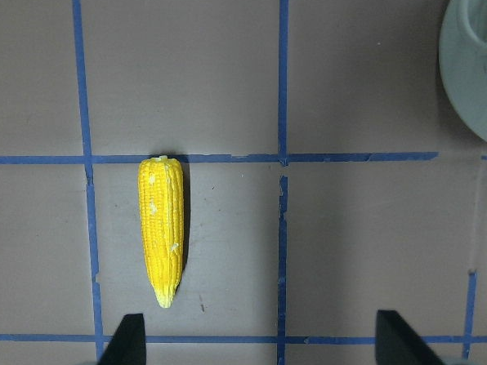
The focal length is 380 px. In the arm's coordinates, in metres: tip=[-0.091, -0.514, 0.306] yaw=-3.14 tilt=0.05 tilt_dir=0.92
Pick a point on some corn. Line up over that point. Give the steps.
Corn: pixel (161, 193)
Spot straight below the gripper: (245, 194)
Error right in the image: about -0.095 m
Error up in the image: about 0.009 m
Image right, in the arm's axes = (cos(yaw), sin(yaw)) = (cos(-3.14), sin(-3.14)) = (-1.000, -0.002)
Image up, in the arm's axes = (-sin(yaw), cos(yaw)) = (0.002, -1.000)
Move = error right * image right + error up * image up = -0.095 * (-1.000, -0.002) + 0.009 * (0.002, -1.000) = (0.095, -0.009) m
Target = tip + move = (-0.091, -0.514) + (0.095, -0.009) = (0.004, -0.523) m
Distance to move = sqrt(0.095^2 + (-0.009)^2) = 0.095 m
Lined up before the move (within 0.02 m)? 0.095 >= 0.02, so no
